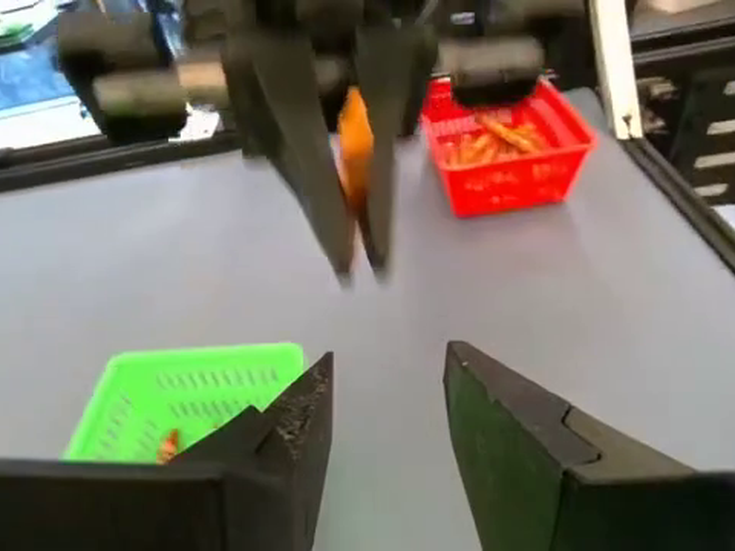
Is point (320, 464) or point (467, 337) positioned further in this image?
point (467, 337)

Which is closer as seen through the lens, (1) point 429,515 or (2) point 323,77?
(2) point 323,77

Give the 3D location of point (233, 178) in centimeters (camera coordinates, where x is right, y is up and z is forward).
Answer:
(-13.9, 10.0, 50.5)

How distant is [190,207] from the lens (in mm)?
478

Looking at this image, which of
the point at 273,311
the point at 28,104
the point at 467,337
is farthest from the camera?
the point at 28,104

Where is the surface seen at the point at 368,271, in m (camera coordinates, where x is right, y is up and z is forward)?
(0.000, 0.003, 0.380)

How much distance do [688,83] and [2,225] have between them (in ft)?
2.429

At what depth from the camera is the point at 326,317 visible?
13.86 inches

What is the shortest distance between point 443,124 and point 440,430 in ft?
1.040

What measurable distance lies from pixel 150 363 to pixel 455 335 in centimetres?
18.7

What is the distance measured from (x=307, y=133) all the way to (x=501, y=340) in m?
0.212

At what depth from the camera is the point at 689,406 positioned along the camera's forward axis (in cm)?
27.4

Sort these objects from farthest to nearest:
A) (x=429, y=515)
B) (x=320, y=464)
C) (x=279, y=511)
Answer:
(x=429, y=515) → (x=320, y=464) → (x=279, y=511)

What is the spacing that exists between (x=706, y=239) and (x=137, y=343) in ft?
1.357

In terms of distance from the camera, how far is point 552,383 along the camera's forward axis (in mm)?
294

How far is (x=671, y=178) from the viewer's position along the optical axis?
41.1 centimetres

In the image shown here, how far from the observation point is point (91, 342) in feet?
1.193

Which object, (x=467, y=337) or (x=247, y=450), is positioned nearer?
(x=247, y=450)

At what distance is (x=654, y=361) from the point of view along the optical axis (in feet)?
0.970

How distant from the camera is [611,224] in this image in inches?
15.16

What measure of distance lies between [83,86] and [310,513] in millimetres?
159

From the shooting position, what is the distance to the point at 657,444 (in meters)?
0.260

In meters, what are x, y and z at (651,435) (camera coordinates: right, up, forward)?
(0.146, -0.083, 0.265)
